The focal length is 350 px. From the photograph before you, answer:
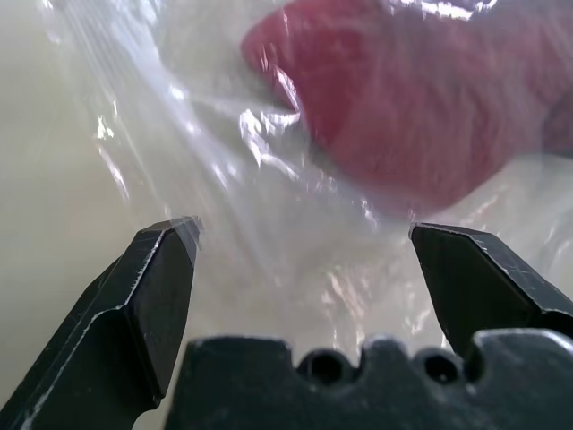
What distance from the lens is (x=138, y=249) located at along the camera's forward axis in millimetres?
72

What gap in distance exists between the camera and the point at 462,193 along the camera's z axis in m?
0.157

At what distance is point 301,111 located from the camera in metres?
0.140

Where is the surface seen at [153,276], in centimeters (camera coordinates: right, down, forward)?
(-2.5, 1.2, 6.8)

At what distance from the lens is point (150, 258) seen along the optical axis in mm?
69

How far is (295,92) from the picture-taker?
0.464 ft

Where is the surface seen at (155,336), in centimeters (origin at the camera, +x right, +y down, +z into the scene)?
(-2.4, 2.3, 6.6)

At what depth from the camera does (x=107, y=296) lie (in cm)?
6.0

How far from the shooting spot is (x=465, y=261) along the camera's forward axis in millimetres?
76

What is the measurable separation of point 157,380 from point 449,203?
0.443 ft

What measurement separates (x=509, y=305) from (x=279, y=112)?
10.3cm

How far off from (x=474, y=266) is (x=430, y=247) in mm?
20

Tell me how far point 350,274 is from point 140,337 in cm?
8.3

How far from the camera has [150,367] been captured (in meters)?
0.063

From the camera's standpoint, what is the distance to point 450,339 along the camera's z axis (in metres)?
0.081

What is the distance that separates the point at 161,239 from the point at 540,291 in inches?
2.86

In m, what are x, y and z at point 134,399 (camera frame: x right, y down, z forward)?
(-0.026, 0.033, 0.062)

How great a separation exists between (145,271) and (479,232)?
71mm

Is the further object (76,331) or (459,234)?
(459,234)

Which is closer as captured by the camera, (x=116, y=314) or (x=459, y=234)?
(x=116, y=314)
